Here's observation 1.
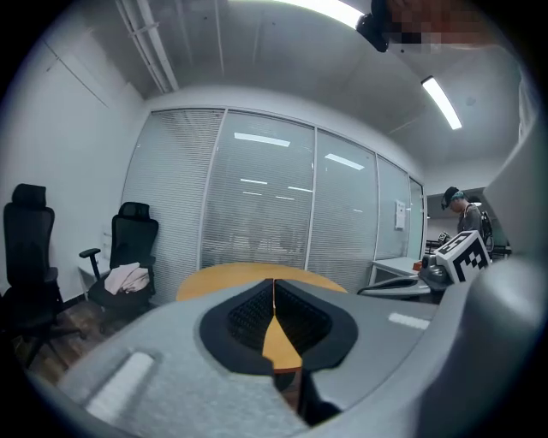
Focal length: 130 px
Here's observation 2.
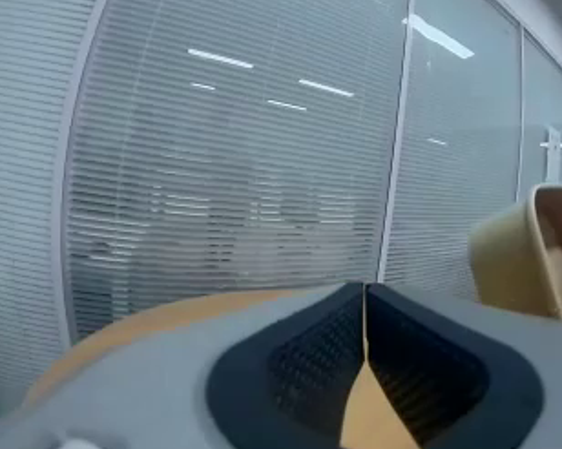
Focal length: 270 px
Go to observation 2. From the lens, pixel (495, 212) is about 1325 millimeters away.
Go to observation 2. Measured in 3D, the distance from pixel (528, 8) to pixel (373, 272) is 2358 millimeters.
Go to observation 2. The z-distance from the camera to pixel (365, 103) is 933 millimeters.
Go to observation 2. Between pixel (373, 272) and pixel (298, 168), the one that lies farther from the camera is pixel (373, 272).
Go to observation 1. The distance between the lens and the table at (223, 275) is 798 millimeters.
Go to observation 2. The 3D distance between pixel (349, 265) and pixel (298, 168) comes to 432 millimeters.
